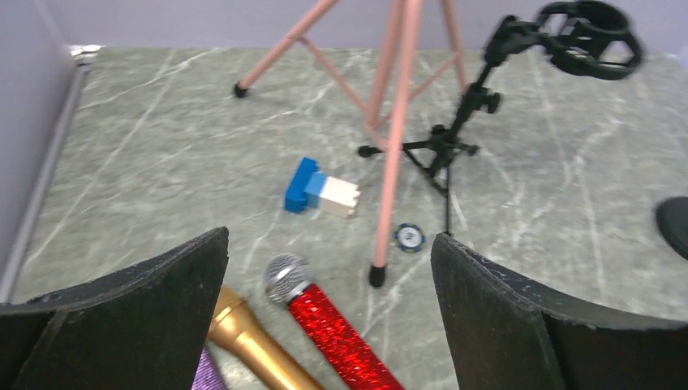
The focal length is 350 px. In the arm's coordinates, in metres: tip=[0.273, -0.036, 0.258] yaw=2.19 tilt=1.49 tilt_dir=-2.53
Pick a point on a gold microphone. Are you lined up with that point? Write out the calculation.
Gold microphone: pixel (237, 333)
Going straight down, the gripper lands at: (308, 352)
Error right in the image ≈ -0.066 m
Error up in the image ≈ 0.005 m
Image right, in the arm's axes = (cos(yaw), sin(yaw)) = (cos(2.19), sin(2.19)) = (-0.580, 0.814)
Image up, in the arm's axes = (-sin(yaw), cos(yaw)) = (-0.814, -0.580)
Move = error right * image right + error up * image up = -0.066 * (-0.580, 0.814) + 0.005 * (-0.814, -0.580) = (0.034, -0.057) m
Goal = tip + move = (0.273, -0.036) + (0.034, -0.057) = (0.307, -0.093) m
Distance to move = sqrt(0.034^2 + (-0.057)^2) = 0.066 m
Lined up (within 0.02 m)? 0.066 >= 0.02, so no
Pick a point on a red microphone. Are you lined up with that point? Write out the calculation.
Red microphone: pixel (294, 292)
Going straight down, the gripper lands at: (308, 352)
Error right in the image ≈ -0.018 m
Error up in the image ≈ 0.046 m
Image right, in the arm's axes = (cos(yaw), sin(yaw)) = (cos(2.19), sin(2.19)) = (-0.580, 0.814)
Image up, in the arm's axes = (-sin(yaw), cos(yaw)) = (-0.814, -0.580)
Move = error right * image right + error up * image up = -0.018 * (-0.580, 0.814) + 0.046 * (-0.814, -0.580) = (-0.027, -0.041) m
Goal = tip + move = (0.273, -0.036) + (-0.027, -0.041) = (0.246, -0.077) m
Distance to move = sqrt((-0.027)^2 + (-0.041)^2) = 0.049 m
Lined up (within 0.02 m)? 0.049 >= 0.02, so no
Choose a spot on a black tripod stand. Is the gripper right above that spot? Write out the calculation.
Black tripod stand: pixel (595, 26)
Going straight down, the gripper lands at: (308, 352)
Error right in the image ≈ 0.220 m
Error up in the image ≈ 0.219 m
Image right, in the arm's axes = (cos(yaw), sin(yaw)) = (cos(2.19), sin(2.19)) = (-0.580, 0.814)
Image up, in the arm's axes = (-sin(yaw), cos(yaw)) = (-0.814, -0.580)
Move = error right * image right + error up * image up = 0.220 * (-0.580, 0.814) + 0.219 * (-0.814, -0.580) = (-0.306, 0.052) m
Goal = tip + move = (0.273, -0.036) + (-0.306, 0.052) = (-0.033, 0.016) m
Distance to move = sqrt((-0.306)^2 + 0.052^2) = 0.310 m
Lined up (within 0.02 m)? 0.310 >= 0.02, so no
